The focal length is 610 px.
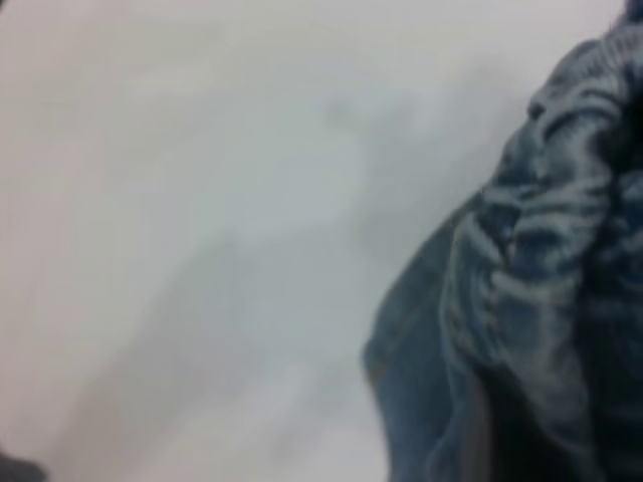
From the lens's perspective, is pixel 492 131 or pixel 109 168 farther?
pixel 109 168

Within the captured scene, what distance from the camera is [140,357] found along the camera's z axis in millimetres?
343

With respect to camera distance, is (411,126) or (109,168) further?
(109,168)

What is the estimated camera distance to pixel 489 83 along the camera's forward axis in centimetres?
26.3

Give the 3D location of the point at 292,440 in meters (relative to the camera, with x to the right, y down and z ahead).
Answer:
(-0.010, 0.085, 0.268)

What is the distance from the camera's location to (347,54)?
12.46 inches

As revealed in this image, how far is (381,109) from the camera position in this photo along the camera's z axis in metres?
0.293

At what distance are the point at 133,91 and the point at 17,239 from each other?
0.468 feet

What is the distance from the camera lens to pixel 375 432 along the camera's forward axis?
248 millimetres

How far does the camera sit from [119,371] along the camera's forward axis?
0.350 m

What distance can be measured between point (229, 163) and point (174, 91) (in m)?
0.088

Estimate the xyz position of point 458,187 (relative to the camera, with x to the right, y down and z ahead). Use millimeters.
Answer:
(60, -25, 257)

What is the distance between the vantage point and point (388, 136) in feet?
0.940

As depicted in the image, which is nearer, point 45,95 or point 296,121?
point 296,121

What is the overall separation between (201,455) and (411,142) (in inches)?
7.05

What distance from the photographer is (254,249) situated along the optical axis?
1.037 ft

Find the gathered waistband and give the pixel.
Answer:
(553,231)

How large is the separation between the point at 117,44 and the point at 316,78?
8.47 inches
